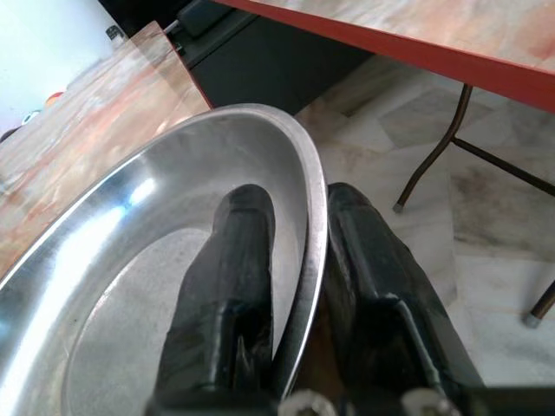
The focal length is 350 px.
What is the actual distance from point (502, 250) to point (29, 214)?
3.017ft

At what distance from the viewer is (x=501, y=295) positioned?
0.77m

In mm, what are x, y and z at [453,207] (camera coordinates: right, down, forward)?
(485, 10, 946)

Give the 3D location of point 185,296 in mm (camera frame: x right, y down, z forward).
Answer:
(-17, 18, 66)

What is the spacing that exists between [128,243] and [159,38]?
48.7cm

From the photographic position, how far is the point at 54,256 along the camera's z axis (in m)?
0.20

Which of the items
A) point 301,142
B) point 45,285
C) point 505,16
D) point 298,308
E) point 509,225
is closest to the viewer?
point 298,308

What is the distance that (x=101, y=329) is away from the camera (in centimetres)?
17.3

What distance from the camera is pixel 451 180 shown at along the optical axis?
3.281 feet

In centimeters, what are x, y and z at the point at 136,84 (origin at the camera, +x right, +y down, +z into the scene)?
(-19.3, -16.7, 48.8)

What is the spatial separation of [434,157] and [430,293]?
3.112ft

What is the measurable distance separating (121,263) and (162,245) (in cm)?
2.9

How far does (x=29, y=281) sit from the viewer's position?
19.5 cm

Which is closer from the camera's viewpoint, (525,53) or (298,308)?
(298,308)

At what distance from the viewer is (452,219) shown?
92.7 centimetres

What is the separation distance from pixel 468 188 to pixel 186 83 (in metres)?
0.87

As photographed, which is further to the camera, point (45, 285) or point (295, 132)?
point (45, 285)

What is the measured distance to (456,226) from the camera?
0.91 metres

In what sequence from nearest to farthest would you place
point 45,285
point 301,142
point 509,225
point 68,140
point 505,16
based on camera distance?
point 301,142, point 505,16, point 45,285, point 68,140, point 509,225

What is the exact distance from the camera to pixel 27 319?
18.7 centimetres

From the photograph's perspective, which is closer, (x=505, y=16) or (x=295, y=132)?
(x=295, y=132)

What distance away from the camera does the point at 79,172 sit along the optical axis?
0.37 meters

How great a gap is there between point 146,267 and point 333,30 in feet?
0.69
